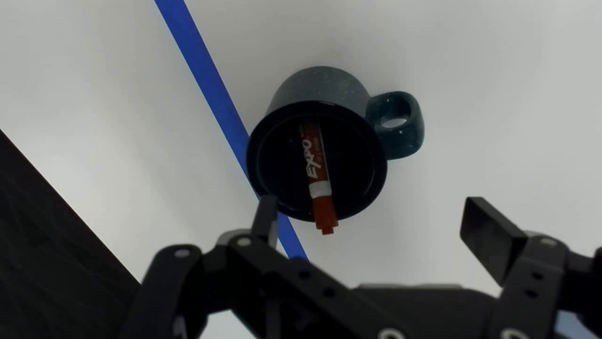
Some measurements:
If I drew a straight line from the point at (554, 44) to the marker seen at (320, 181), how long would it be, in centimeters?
~20.9 centimeters
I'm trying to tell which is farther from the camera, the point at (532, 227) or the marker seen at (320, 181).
The point at (532, 227)
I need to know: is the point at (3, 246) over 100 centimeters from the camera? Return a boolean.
True
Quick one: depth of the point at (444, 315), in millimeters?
~86 millimeters
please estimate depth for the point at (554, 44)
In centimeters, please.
~26.7 centimeters
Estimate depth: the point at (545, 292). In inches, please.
~3.3 inches
